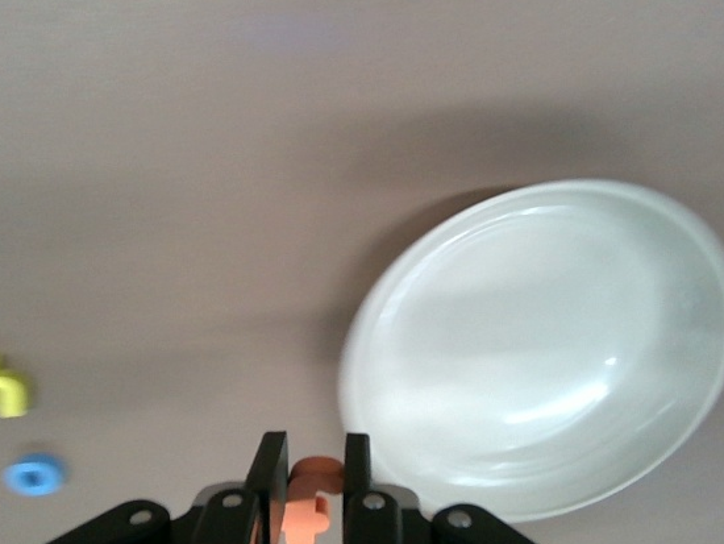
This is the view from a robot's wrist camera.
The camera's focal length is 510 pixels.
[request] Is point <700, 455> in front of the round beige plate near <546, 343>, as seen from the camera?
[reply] No.
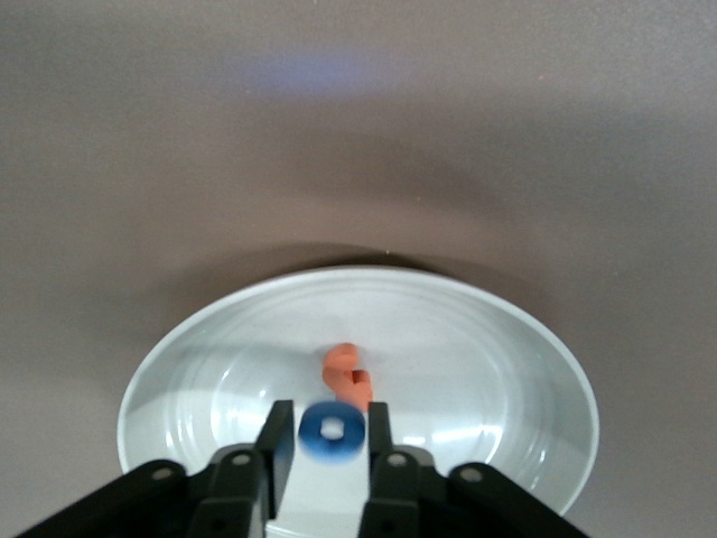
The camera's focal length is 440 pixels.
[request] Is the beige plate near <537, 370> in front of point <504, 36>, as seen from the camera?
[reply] No.
